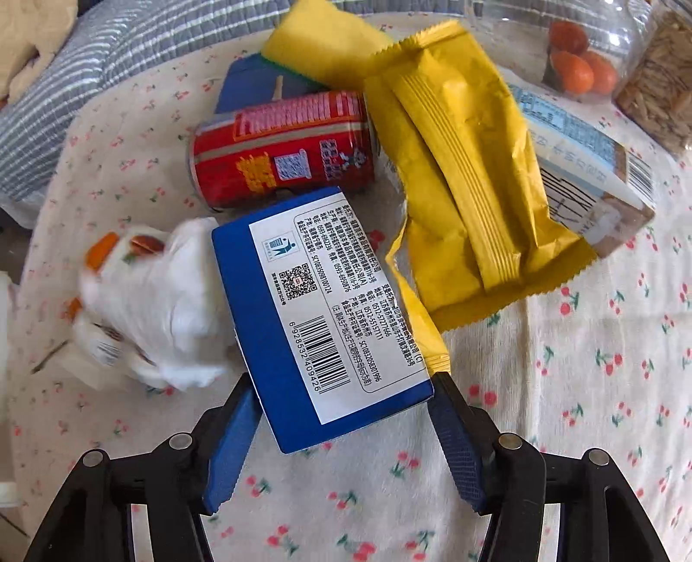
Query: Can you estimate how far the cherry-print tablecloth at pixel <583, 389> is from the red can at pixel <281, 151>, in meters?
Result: Roughly 0.176 m.
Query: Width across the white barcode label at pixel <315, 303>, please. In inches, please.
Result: 1.5 in
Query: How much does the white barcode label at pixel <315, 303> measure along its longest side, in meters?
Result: I make the white barcode label at pixel <315, 303> about 0.077 m.
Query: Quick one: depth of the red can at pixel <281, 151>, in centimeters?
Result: About 11.5 cm.
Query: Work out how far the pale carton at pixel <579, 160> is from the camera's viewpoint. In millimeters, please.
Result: Looks like 88 mm.
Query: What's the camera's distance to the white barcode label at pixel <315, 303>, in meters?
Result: Approximately 0.103 m.
